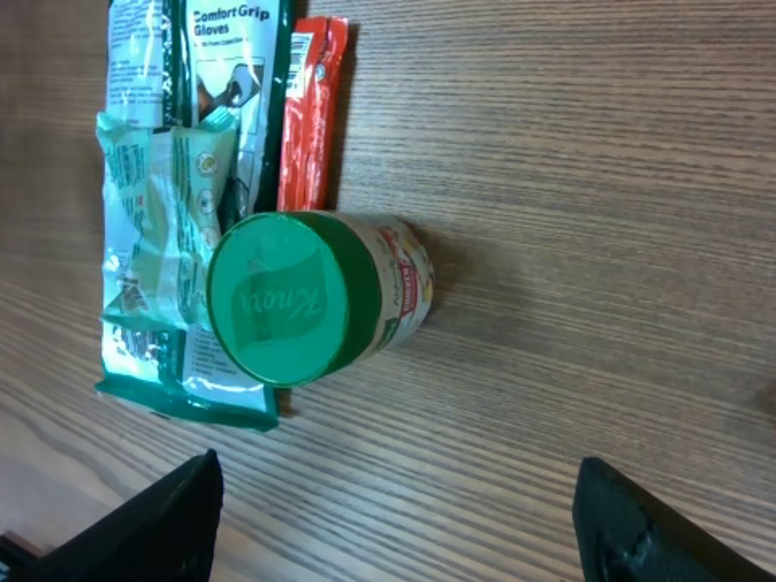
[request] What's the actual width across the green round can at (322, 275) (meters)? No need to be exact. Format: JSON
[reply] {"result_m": 0.06}
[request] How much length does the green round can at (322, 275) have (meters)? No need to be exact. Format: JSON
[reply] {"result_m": 0.10}
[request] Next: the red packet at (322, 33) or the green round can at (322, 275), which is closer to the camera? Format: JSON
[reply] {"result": "green round can"}
